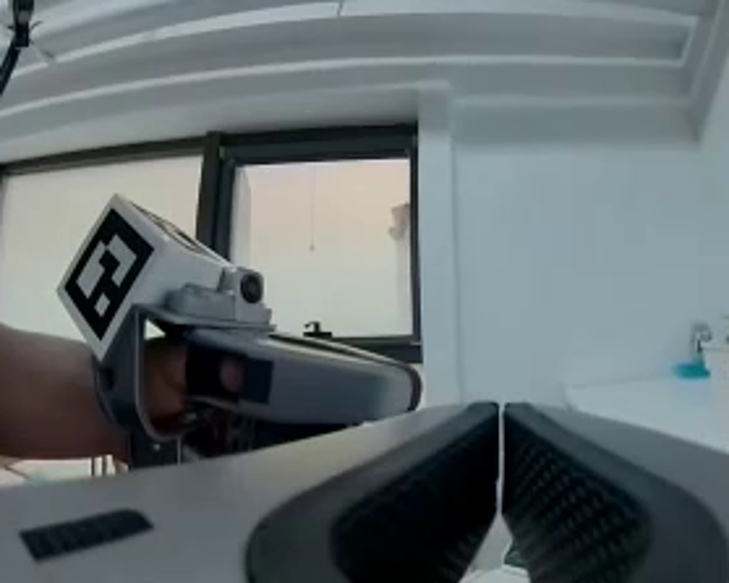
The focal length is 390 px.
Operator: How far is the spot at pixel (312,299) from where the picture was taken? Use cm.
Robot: The spot at pixel (312,299) sits about 165.0 cm away.
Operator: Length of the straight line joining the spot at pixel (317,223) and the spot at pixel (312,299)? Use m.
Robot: Around 0.304 m, point to point.
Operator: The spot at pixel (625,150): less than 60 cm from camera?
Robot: no
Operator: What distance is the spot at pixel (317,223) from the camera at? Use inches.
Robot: Somewhere near 64.7 in.
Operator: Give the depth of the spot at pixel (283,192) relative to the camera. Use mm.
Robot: Roughly 1689 mm from the viewpoint.
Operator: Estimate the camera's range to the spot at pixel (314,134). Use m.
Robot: Approximately 1.614 m.
